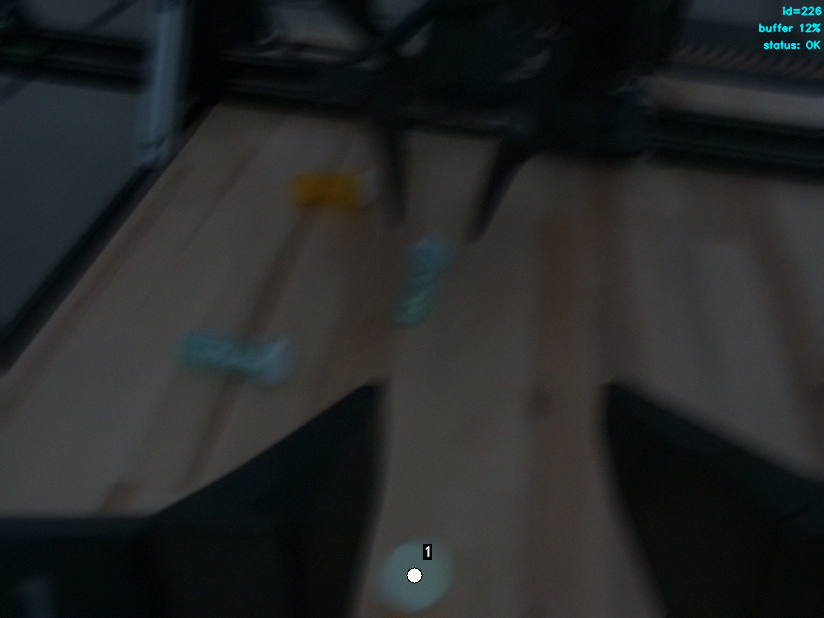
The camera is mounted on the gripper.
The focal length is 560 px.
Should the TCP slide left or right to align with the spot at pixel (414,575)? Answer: Left
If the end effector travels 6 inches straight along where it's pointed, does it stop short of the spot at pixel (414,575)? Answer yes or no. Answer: No
